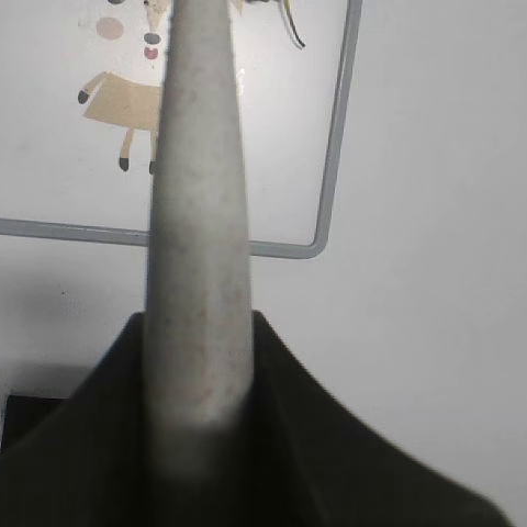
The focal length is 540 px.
For the jaws to reach the handle near (x=195, y=242), they need to travel 0cm left, 4cm up and 2cm back.
